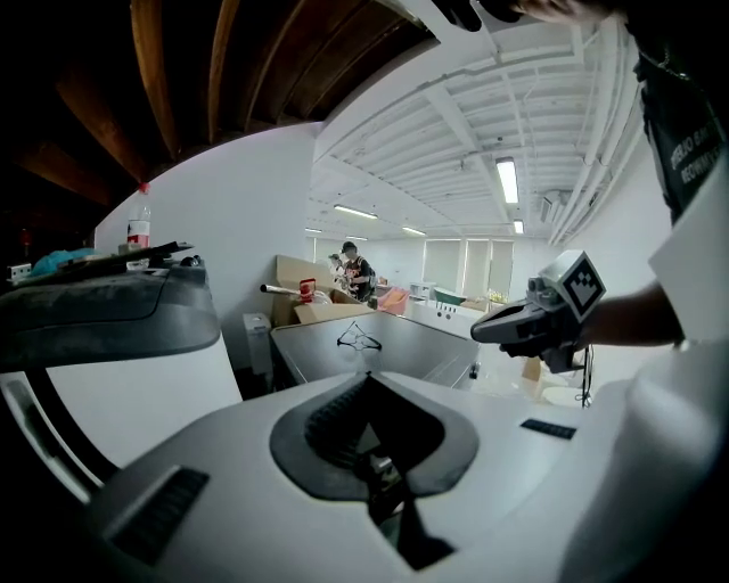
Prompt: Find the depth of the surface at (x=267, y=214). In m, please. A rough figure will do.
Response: 1.26 m.

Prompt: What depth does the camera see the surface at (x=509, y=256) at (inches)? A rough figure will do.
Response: 182 in.

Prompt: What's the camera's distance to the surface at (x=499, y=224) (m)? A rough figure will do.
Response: 3.81 m.

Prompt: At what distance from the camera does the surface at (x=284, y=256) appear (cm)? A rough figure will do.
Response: 143 cm.

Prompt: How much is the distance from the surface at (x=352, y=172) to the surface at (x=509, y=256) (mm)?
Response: 5482 mm.

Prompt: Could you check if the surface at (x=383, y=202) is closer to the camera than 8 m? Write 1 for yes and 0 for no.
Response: 1

